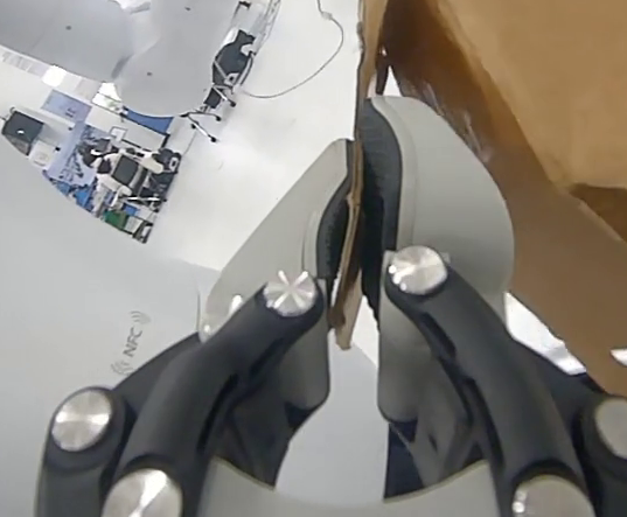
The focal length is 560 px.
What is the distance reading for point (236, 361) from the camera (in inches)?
3.15

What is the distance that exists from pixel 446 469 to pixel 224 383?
34mm

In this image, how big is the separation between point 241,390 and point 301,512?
18mm

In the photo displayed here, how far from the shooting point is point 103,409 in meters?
0.077

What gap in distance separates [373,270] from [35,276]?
0.272 m

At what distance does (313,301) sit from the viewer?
3.41 inches

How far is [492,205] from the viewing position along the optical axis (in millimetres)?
97

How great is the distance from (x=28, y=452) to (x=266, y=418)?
0.924ft

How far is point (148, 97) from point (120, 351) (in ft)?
0.883

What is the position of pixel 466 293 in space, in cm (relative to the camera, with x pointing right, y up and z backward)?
(2.3, -0.5, -8.4)

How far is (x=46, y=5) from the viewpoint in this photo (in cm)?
43.7

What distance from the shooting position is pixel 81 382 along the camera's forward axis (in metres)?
0.329

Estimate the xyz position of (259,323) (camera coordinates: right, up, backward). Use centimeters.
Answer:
(-0.7, -0.9, -8.4)

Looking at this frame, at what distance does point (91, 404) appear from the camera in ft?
0.255

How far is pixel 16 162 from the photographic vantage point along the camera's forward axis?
0.354 metres

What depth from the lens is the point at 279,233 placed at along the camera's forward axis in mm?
101

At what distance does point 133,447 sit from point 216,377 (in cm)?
1.3

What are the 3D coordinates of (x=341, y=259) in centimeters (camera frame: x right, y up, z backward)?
(0.6, 0.1, -10.8)
